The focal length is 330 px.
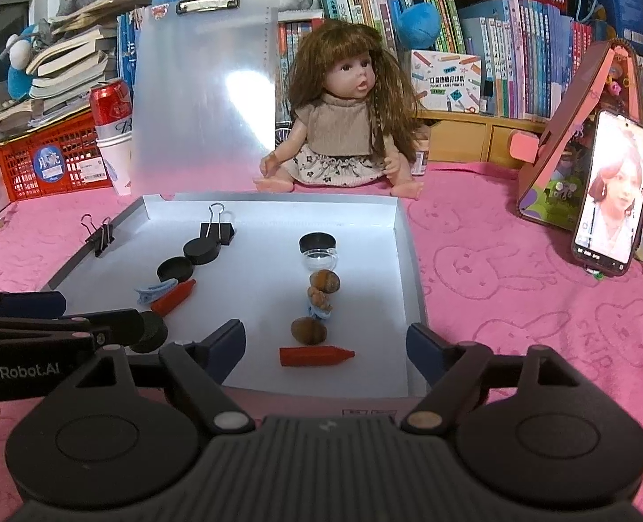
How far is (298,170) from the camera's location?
44.1 cm

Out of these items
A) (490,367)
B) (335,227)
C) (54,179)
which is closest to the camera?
(490,367)

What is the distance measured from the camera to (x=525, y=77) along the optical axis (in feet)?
1.394

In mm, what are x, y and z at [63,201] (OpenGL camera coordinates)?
(-470, 102, -459)

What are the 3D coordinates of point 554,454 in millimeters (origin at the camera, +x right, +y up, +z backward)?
(40, -34, -39)

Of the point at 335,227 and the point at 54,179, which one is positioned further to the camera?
the point at 54,179

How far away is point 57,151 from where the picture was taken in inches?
17.96

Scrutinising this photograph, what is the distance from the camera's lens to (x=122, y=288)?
10.21 inches

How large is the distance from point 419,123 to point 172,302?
384mm

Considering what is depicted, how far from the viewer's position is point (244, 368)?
0.654 ft

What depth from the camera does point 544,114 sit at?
1.518 feet

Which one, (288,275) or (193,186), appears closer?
(288,275)

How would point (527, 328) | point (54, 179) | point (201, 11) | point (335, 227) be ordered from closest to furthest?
point (527, 328)
point (335, 227)
point (201, 11)
point (54, 179)

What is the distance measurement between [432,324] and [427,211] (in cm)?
18.0

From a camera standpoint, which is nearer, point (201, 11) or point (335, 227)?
point (335, 227)

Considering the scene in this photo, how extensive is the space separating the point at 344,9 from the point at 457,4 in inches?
8.71

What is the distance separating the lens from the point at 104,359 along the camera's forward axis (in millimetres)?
74

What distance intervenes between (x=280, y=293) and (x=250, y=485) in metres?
0.218

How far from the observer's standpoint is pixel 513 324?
22.0cm

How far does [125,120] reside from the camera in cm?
39.5

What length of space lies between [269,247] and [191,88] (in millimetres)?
297

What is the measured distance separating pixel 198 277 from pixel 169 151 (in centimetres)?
25.6

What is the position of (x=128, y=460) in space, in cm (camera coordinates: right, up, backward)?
(-3.3, -3.4, -4.1)
